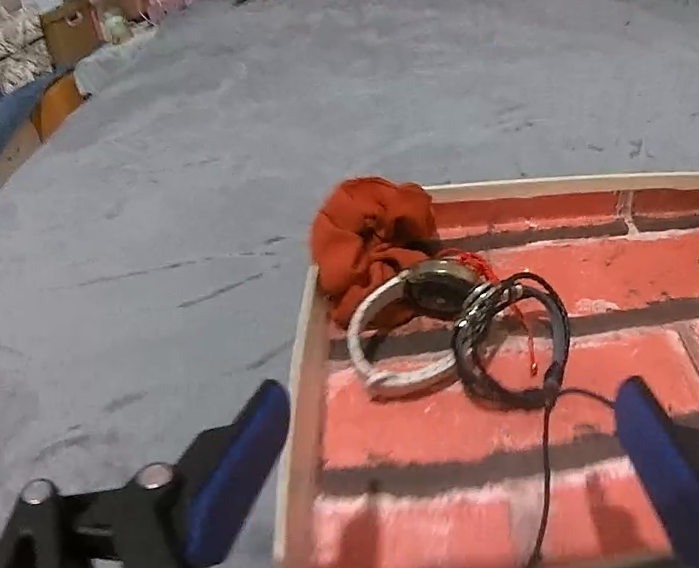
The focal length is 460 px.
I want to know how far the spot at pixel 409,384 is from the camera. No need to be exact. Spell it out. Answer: Twenty-one centimetres.
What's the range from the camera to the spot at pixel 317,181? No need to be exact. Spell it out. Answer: Thirty-nine centimetres.
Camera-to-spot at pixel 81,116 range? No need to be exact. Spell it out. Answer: Seventy-two centimetres.
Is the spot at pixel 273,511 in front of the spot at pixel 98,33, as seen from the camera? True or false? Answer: True.
